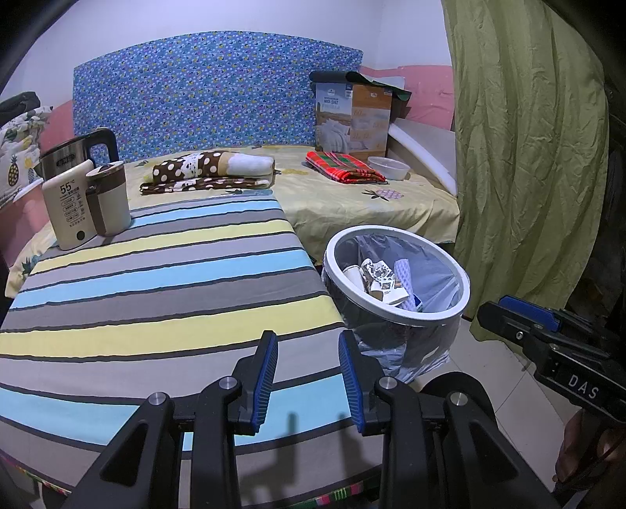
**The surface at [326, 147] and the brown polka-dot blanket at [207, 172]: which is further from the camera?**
surface at [326, 147]

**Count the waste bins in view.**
There is one waste bin.

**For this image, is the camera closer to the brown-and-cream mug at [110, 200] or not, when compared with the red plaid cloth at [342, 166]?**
Yep.

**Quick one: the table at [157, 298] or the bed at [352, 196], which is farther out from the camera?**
bed

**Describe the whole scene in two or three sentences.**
A surface covered with a striped cloth stands in front of a bed with a blue patterned headboard, with mugs at its left side. Folded fabrics, a white bowl and a cardboard box sit on the bed. A lined waste bin holding some trash stands to the right, near a long green curtain, and black gripper jaws reach in from the bottom.

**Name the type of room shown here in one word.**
Bedroom

